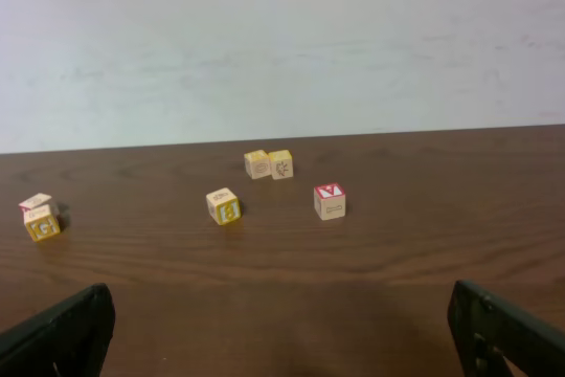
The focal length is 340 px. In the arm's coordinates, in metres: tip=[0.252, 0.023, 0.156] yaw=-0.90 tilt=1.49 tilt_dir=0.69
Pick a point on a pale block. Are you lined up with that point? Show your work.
Pale block: at (41, 223)
Spot straight below the gripper: below the image
Offset right in the image ~ -0.306 m
Offset up in the image ~ 0.269 m
Image right, in the arm's axes = (cos(yaw), sin(yaw)) = (cos(-0.90), sin(-0.90)) = (0.622, -0.783)
Image up, in the arm's axes = (-sin(yaw), cos(yaw)) = (0.783, 0.622)
Move = offset right * image right + offset up * image up = -0.306 * (0.622, -0.783) + 0.269 * (0.783, 0.622) = (0.020, 0.407) m
Goal = tip + move = (0.252, 0.023) + (0.020, 0.407) = (0.272, 0.430) m
Length of the move = sqrt(0.020**2 + 0.407**2) = 0.407 m
Lined up (within 0.02 m)? 0.407 >= 0.02, so no
